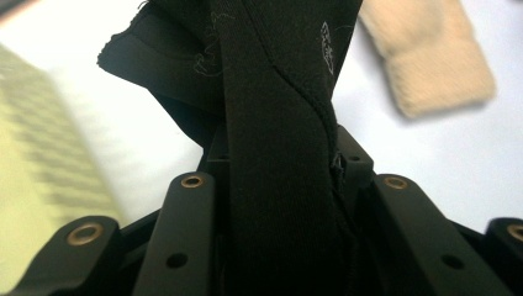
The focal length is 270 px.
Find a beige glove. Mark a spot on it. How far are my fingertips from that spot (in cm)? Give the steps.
Where the fingertips would meet: at (273, 136), depth ≈ 10.8 cm
Beige glove: at (438, 70), depth ≈ 20.5 cm
Ahead = object depth − fingertip depth = 20.5 − 10.8 = 9.7 cm
Right of the fingertips ≈ 13.2 cm
Down from the fingertips ≈ -5.5 cm
Straight-line distance = √(ahead² + right² + down²) = √(9.7² + 13.2² + (-5.5)²) = 17.3 cm
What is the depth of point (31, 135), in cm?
17.2
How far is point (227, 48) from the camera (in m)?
0.07
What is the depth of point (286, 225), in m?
0.07
